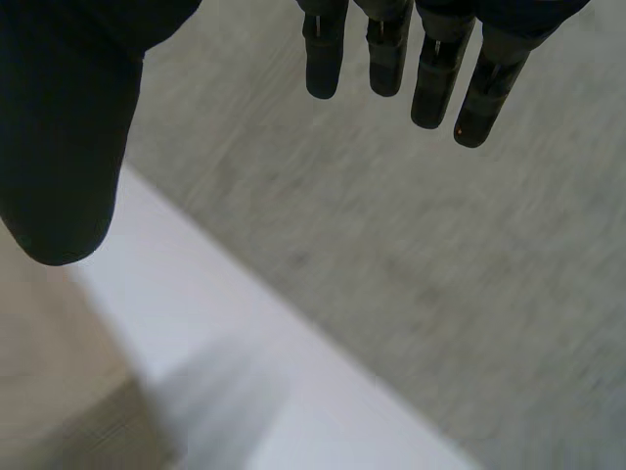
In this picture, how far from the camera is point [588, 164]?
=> 0.505 m, roughly.
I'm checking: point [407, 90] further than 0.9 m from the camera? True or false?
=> False.
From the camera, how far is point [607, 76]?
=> Its depth is about 0.490 m.
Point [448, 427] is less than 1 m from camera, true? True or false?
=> True.
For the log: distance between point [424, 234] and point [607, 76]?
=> Close to 0.305 m.
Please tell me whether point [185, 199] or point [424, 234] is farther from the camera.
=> Farther: point [185, 199]
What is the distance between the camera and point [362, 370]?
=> Around 0.603 m.
